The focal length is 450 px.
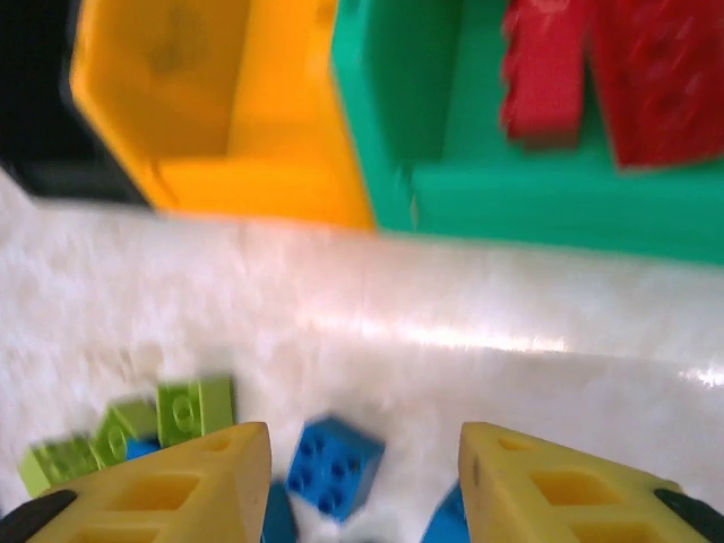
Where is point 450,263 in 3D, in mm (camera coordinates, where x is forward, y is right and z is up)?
(185, 37, 6)

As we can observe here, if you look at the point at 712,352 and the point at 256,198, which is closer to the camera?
the point at 712,352

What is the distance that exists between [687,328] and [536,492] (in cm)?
11.9

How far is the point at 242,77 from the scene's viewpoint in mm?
237

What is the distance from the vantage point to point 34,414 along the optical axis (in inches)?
12.35

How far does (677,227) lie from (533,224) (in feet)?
0.121

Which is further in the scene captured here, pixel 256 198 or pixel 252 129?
pixel 252 129

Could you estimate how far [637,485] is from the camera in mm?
64

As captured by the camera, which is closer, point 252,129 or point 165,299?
point 252,129

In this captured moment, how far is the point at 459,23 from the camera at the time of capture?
18.2cm

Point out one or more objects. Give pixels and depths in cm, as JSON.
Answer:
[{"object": "green plastic bin", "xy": [532, 209], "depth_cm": 13.3}]

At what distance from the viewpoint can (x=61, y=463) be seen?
0.258 meters

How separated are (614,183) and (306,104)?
0.150 meters

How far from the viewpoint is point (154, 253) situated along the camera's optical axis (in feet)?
0.875

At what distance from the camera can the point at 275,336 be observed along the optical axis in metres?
0.223

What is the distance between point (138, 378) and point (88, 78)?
0.170 m

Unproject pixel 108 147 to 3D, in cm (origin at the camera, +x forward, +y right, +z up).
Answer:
(19.6, -11.3, 5.7)

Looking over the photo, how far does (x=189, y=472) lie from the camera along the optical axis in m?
0.069
